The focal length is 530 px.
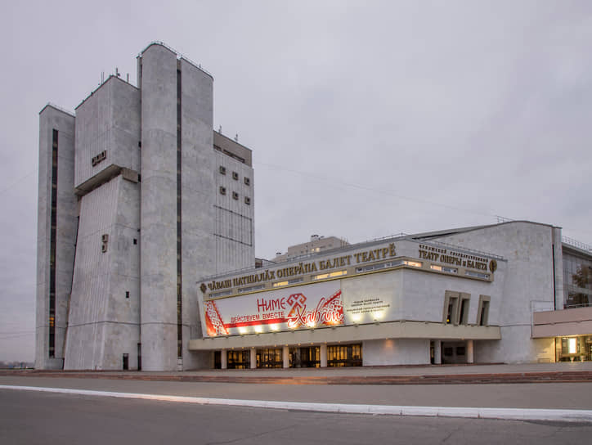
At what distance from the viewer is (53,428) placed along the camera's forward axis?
13.1 meters

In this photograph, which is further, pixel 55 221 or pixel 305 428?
pixel 55 221

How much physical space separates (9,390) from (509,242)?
47.5 metres

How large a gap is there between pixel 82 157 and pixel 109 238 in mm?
13810

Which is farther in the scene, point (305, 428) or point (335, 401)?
point (335, 401)

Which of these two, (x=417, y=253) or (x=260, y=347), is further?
(x=260, y=347)

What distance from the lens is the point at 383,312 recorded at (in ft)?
149

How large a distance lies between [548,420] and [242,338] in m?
48.4

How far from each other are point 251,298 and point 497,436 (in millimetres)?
48242

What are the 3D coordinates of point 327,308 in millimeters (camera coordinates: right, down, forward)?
(2966, 8128, 49469)

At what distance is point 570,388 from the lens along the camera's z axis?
57.1 feet

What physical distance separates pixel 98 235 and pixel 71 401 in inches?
1845

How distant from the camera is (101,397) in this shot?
77.5 ft

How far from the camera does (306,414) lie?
1486 centimetres

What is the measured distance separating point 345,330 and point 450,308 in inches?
417

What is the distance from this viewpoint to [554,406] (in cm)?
1265

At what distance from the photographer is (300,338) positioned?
51156mm

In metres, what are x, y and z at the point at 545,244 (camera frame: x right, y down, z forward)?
(26.58, 2.31, 55.88)

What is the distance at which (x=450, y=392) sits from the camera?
59.5 feet

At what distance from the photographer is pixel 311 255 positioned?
51.4 meters

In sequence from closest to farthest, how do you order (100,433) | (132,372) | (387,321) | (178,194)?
(100,433) < (387,321) < (132,372) < (178,194)

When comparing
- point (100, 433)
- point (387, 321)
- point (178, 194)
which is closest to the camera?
point (100, 433)

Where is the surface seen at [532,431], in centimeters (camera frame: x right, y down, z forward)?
(472, 417, 1048)
